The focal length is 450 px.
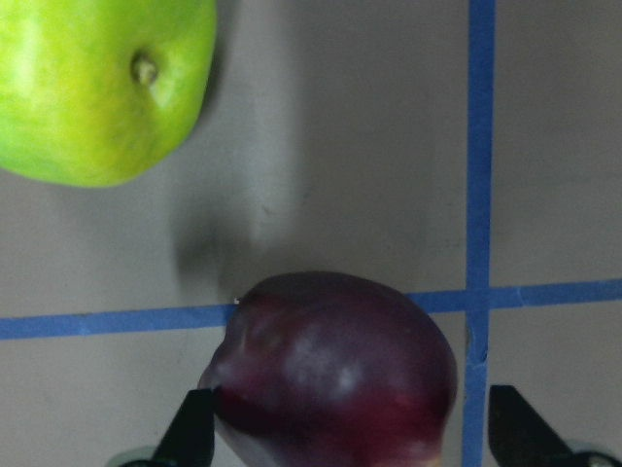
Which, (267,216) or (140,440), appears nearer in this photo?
(267,216)

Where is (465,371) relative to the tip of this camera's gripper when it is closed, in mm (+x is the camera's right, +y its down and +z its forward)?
(55, 3, 39)

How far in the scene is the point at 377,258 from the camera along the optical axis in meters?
0.18

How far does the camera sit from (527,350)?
0.651 feet

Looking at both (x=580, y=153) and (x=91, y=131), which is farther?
(x=580, y=153)

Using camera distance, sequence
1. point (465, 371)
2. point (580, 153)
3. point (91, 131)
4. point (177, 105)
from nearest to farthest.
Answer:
point (91, 131), point (177, 105), point (580, 153), point (465, 371)

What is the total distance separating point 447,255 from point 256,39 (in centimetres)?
11.2

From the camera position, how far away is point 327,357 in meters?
0.14

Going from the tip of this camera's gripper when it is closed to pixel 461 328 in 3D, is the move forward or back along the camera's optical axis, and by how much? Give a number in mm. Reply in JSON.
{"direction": "forward", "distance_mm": 34}

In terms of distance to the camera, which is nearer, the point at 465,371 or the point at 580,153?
the point at 580,153

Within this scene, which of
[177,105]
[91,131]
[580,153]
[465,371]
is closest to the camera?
[91,131]

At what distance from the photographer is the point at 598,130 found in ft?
0.57

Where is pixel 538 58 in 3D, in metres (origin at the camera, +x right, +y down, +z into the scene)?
(0.083, -0.065, 0.167)

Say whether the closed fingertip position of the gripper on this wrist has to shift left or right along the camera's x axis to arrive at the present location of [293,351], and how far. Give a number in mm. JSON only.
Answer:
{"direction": "left", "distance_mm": 19}

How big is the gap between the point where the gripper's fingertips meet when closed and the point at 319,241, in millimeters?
60

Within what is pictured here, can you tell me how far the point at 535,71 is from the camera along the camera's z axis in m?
0.17

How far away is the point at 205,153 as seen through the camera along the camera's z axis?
17.2 centimetres

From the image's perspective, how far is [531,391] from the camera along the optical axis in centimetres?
20.4

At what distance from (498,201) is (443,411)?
86 mm

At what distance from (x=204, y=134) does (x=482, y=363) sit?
15.3 cm

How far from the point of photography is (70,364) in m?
0.19

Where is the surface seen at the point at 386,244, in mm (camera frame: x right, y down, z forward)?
(29, 5, 183)

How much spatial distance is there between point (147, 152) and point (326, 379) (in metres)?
0.09

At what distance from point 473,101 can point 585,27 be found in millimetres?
48

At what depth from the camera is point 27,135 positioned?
0.11 meters

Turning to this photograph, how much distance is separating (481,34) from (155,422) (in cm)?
20.9

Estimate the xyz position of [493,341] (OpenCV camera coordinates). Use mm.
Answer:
(78, 48, 197)
